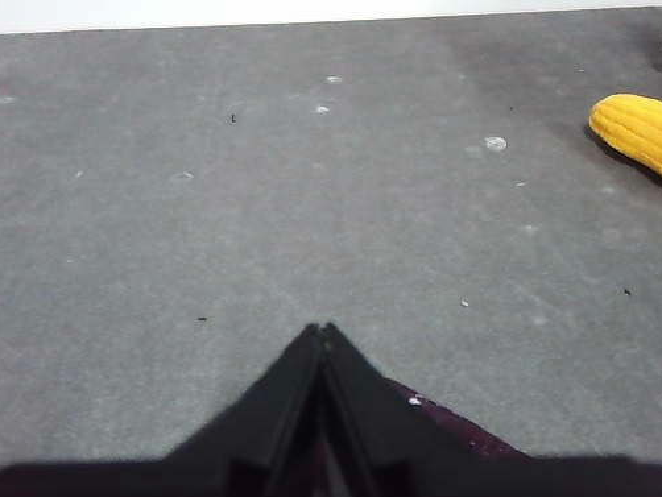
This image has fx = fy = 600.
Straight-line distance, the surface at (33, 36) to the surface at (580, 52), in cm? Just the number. 60.9
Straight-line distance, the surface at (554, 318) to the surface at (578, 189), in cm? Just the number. 13.1
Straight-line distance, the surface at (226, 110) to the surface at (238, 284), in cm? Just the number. 23.6
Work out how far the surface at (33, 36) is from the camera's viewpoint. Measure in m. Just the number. 0.688
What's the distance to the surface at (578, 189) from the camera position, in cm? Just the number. 39.6
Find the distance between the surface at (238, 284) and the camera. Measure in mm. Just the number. 325
